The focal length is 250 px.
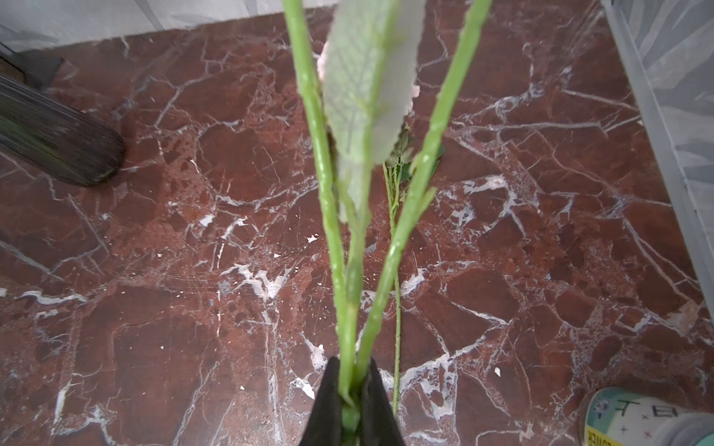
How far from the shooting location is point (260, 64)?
42.5 centimetres

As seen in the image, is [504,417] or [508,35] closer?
[504,417]

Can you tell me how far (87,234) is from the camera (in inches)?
14.90

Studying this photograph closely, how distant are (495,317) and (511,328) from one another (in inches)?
0.69

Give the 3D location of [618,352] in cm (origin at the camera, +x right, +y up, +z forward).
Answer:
(26.6, -11.7, 24.7)

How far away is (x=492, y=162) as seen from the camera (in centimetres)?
31.9

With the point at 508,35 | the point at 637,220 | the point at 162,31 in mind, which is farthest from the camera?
the point at 162,31

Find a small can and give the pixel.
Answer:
(649, 419)

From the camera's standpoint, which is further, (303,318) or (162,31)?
(162,31)

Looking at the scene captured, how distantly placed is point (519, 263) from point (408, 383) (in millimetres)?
174

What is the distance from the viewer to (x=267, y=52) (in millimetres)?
430

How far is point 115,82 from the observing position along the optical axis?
18.34 inches

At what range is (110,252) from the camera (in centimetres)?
36.4

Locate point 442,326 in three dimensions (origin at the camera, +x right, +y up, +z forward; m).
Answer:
(0.103, -0.104, 0.275)

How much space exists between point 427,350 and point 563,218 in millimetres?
211

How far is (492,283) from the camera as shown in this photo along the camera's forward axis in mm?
280

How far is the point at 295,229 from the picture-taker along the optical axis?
1.090 ft

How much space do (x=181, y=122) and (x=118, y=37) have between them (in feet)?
0.932
